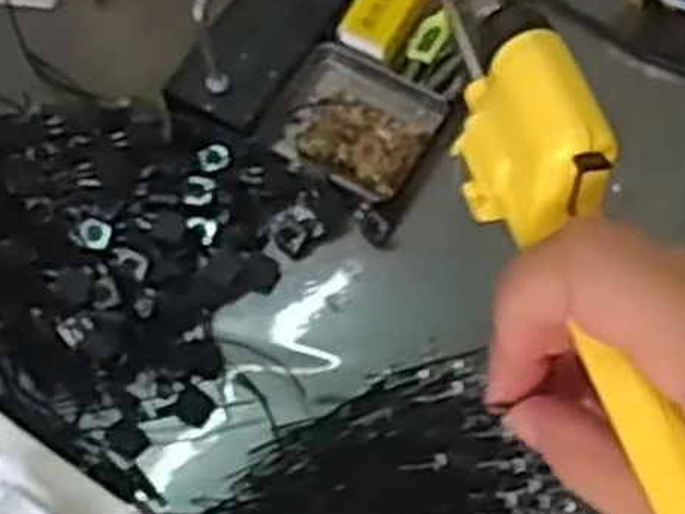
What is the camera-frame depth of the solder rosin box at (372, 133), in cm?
47.3
